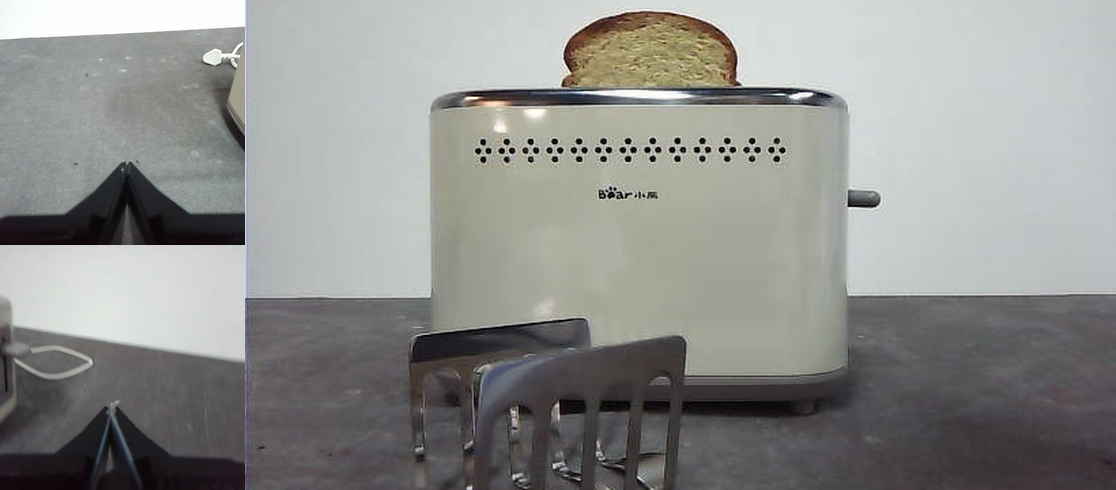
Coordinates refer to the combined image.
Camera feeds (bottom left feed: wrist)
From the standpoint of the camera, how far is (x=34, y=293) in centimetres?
72.9

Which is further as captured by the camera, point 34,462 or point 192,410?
point 192,410

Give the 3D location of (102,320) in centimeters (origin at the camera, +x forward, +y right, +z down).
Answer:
(74.2, -6.5, -15.1)

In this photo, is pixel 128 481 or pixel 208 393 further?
pixel 208 393

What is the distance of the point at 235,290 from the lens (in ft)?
2.178

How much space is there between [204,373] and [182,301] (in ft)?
0.754

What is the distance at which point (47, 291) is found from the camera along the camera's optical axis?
2.372ft

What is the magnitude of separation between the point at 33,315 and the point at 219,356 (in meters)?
0.619

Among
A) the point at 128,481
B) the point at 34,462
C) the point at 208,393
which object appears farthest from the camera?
the point at 208,393

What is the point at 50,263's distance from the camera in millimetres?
688

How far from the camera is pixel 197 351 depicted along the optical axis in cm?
75.2

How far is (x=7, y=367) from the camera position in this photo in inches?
11.72

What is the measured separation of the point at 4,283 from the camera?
0.726 metres

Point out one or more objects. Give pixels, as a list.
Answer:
- white power cord (56, 364)

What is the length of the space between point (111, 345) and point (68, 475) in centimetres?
69.0

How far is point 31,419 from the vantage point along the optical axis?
1.166 feet

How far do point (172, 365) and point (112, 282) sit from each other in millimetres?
308

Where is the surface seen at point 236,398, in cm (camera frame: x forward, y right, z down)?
(51.5, 24.8, 6.7)
